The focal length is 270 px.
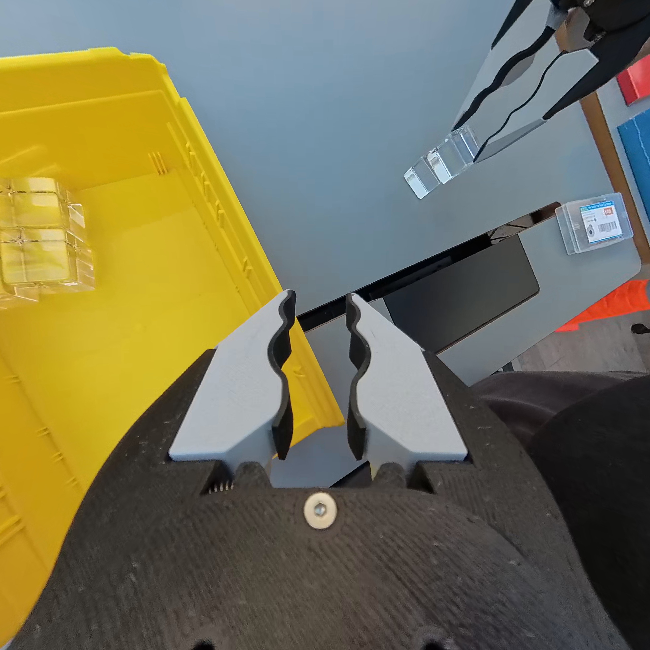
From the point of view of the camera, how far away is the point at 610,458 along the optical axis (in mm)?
171

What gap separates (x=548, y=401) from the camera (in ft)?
0.90

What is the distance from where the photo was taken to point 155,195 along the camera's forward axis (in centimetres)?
25.9

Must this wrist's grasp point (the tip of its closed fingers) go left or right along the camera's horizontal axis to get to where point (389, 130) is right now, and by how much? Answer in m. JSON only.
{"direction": "right", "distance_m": 0.083}

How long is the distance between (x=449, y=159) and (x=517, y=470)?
336 millimetres

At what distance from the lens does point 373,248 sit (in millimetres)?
331

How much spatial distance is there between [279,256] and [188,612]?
0.28 meters

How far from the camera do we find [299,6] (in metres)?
0.33

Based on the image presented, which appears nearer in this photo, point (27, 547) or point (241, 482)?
point (241, 482)

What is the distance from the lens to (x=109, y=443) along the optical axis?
0.23m

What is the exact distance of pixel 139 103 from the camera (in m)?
0.20

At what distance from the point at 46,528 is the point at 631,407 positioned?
409 millimetres

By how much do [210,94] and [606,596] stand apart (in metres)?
0.49

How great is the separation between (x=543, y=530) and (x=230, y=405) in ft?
0.24

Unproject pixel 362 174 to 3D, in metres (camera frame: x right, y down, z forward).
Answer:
(0.046, -0.185, 0.336)

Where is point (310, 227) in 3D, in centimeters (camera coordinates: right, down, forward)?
(-1.6, -11.0, 30.8)

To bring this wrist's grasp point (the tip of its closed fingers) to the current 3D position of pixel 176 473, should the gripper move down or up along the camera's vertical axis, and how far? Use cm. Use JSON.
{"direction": "down", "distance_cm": 4.7}

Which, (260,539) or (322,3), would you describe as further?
(322,3)

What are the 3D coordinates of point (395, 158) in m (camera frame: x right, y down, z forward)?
(0.091, -0.215, 0.353)

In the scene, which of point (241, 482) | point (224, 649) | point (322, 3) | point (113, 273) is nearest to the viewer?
point (224, 649)

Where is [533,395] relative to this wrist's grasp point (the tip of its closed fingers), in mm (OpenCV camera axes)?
(222, 90, 138)

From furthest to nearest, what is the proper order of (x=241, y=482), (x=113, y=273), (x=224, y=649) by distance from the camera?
1. (x=113, y=273)
2. (x=241, y=482)
3. (x=224, y=649)

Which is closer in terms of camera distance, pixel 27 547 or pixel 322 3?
pixel 27 547

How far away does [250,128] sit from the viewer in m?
0.30

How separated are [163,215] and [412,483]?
0.30 m

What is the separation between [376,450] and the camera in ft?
0.23

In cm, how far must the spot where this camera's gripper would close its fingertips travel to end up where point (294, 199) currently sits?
20.1
